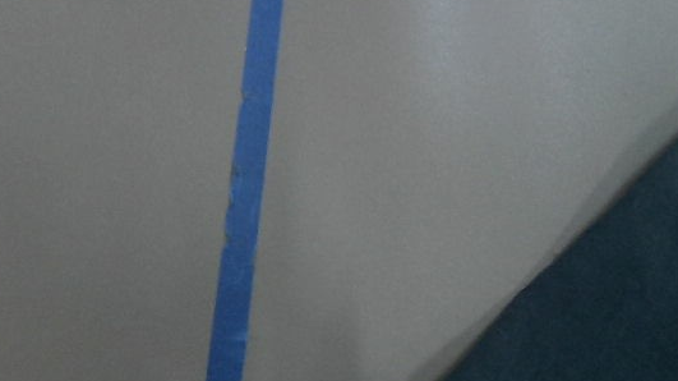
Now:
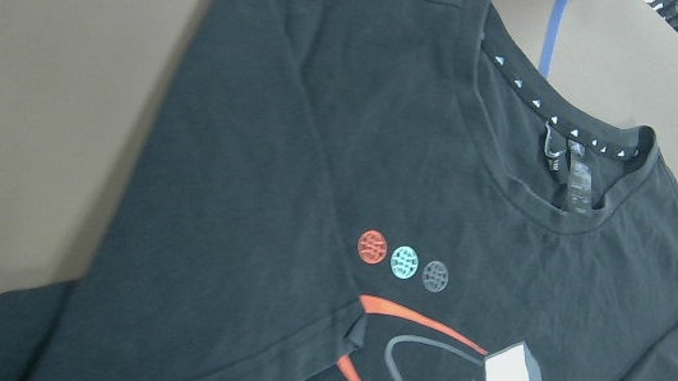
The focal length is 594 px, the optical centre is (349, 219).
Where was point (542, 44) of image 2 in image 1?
out of view
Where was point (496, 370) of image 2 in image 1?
out of view
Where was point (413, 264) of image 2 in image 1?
out of view
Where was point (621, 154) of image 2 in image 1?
out of view
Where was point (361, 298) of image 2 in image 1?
out of view
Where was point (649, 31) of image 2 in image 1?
out of view
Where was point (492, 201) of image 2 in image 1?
out of view
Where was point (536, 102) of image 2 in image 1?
out of view
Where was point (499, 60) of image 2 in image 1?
out of view
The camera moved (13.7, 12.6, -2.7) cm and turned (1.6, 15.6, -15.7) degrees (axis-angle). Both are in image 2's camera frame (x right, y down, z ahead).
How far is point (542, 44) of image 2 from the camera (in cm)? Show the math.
Same point in image 1: out of view, so can't triangulate
Estimated depth ~ 41.2 cm
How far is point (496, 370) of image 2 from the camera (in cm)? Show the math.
Same point in image 1: out of view, so can't triangulate
Estimated depth ~ 36.1 cm
